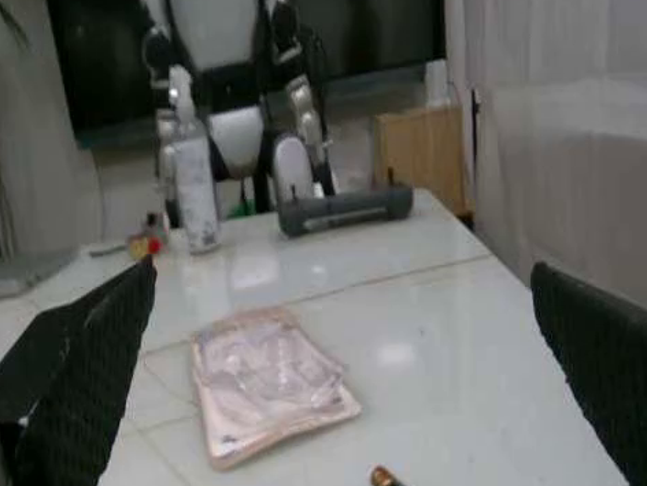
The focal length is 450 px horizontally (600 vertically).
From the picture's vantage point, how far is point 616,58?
1085mm

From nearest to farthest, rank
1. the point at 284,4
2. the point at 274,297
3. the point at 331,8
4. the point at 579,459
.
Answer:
the point at 579,459, the point at 274,297, the point at 284,4, the point at 331,8

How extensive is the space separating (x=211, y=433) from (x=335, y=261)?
0.943ft

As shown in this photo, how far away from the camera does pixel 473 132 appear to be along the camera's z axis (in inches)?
78.05

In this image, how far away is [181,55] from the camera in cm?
98.7

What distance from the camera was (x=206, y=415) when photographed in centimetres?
30.2

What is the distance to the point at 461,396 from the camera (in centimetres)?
28.3

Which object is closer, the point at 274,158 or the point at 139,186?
the point at 274,158

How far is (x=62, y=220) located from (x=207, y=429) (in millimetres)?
2674

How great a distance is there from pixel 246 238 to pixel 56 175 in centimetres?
227.3

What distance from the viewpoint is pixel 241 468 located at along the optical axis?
0.829 ft

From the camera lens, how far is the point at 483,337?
341mm

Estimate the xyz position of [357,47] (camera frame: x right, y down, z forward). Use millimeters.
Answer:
(158, -696, 2147)

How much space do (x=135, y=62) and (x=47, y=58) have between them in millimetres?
586

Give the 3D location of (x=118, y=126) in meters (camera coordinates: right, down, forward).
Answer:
(-1.063, -0.450, 2.245)

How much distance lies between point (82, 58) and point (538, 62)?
2.04 metres

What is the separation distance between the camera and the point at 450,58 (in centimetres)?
214.4

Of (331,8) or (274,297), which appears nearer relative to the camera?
(274,297)

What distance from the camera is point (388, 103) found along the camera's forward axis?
7.512 ft

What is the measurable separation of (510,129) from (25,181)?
2549mm

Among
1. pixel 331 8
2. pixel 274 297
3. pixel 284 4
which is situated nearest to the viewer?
pixel 274 297

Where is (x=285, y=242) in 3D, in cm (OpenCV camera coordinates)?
(-5.6, 0.0, 65.4)
